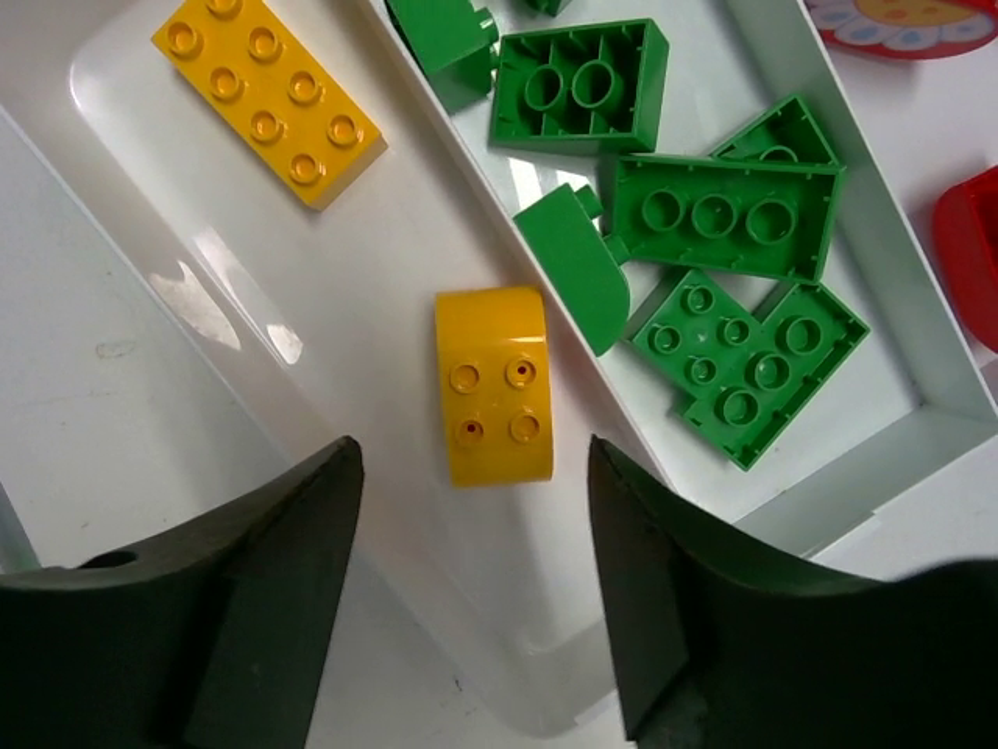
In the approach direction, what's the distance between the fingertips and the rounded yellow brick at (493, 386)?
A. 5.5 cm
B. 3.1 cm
B
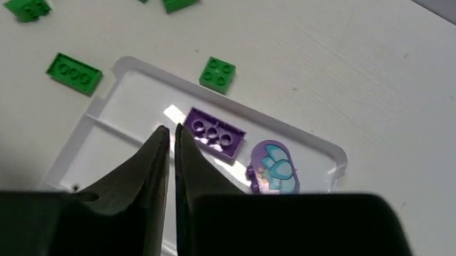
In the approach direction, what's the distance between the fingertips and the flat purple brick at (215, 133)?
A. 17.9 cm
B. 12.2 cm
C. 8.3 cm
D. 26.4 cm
B
